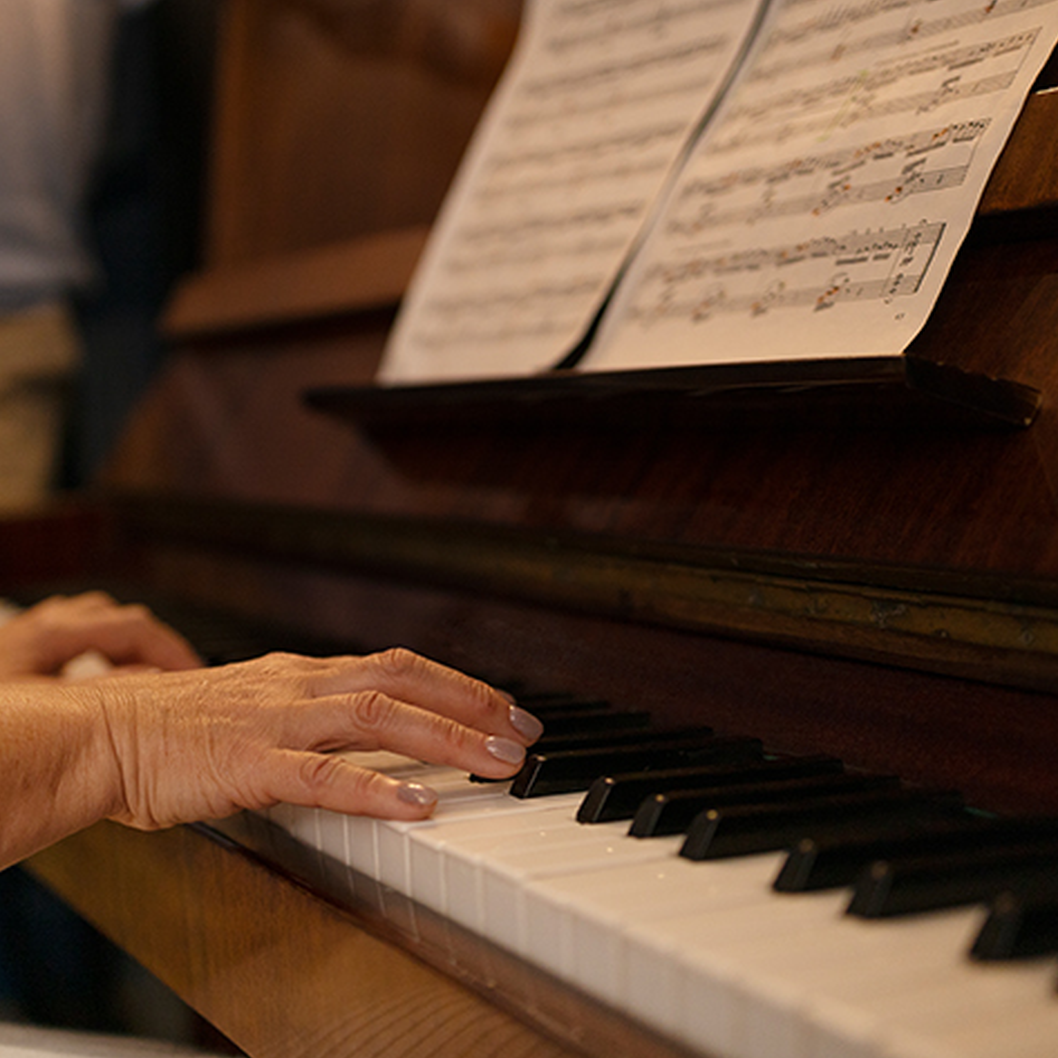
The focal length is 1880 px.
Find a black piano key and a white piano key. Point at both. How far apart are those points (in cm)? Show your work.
Black piano key: at (989, 875), depth ≈ 52.0 cm
White piano key: at (544, 868), depth ≈ 54.0 cm
Difference across the image ≈ 12.1 cm
Depth difference = 54.0 − 52.0 = 2.0 cm
Distance = √(difference across the image² + depth difference²) = √(12.1² + 2.0²) = 12.3 cm
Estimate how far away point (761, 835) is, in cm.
55.3
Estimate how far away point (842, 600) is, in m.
0.64
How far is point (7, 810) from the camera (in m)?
0.59
